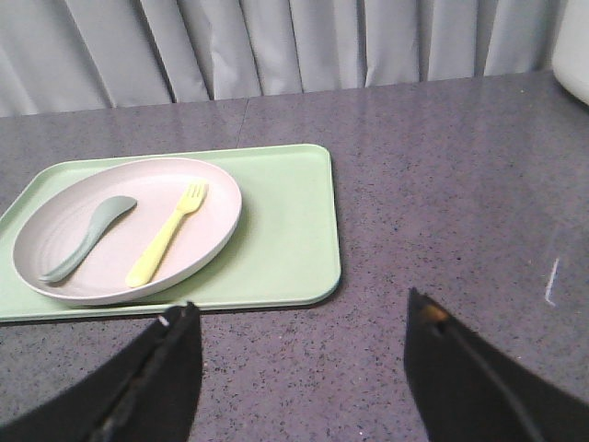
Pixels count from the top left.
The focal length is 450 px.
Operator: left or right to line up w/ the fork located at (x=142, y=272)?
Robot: I'm going with left.
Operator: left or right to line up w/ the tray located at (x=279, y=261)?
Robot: I'm going with left.
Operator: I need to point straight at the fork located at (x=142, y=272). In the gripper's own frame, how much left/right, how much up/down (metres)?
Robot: Go 0.146 metres to the left and 0.134 metres down.
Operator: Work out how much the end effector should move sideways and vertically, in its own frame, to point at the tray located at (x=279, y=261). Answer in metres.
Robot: The sideways and vertical offset from the gripper's axis to the tray located at (x=279, y=261) is 0.017 metres to the left and 0.125 metres down.
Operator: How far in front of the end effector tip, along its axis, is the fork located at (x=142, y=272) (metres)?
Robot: About 0.283 metres along the axis.
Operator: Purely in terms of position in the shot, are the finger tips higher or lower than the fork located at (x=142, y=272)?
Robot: In the shot, the finger tips appear lower than the fork located at (x=142, y=272).
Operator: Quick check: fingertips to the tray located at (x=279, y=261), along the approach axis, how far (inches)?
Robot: That'd be 11.3 inches.
